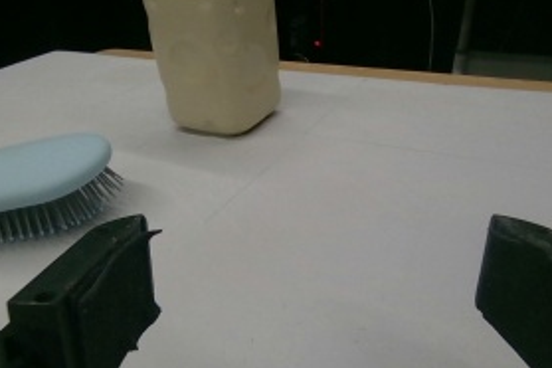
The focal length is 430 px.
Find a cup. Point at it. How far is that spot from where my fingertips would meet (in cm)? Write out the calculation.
Where the fingertips would meet: pixel (314, 252), depth ≈ 11.2 cm
Cup: pixel (214, 54), depth ≈ 30.7 cm
Ahead = object depth − fingertip depth = 30.7 − 11.2 = 19.5 cm
Right of the fingertips ≈ -5.6 cm
Down from the fingertips ≈ -13.0 cm
Total distance = √(ahead² + right² + down²) = √(19.5² + (-5.6)² + (-13.0)²) = 24.1 cm
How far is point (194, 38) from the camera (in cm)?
30.6
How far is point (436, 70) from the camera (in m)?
1.615
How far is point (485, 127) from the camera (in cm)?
33.3
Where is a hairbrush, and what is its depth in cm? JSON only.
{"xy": [10, 184], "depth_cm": 22.6}
